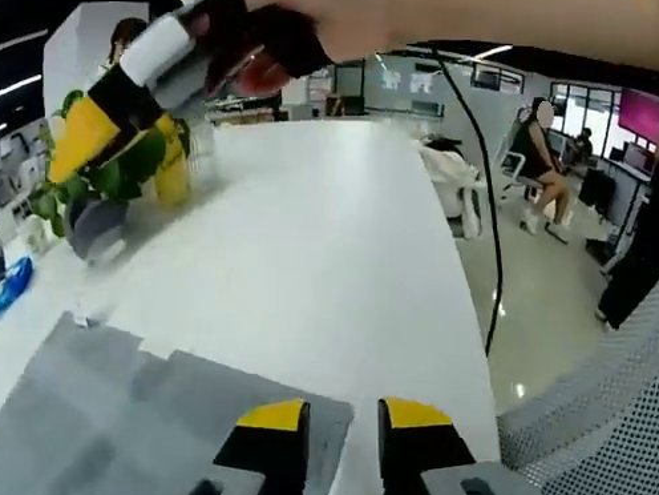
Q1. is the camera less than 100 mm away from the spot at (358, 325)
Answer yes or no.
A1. No.

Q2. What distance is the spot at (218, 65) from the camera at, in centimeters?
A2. It's 12.4 cm away.

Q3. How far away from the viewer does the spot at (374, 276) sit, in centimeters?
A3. About 27.3 cm.

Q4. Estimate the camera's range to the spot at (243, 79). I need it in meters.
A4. Its depth is about 0.135 m.

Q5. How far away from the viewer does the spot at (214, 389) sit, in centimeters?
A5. Estimated at 16.7 cm.

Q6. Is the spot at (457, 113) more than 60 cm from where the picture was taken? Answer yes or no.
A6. Yes.

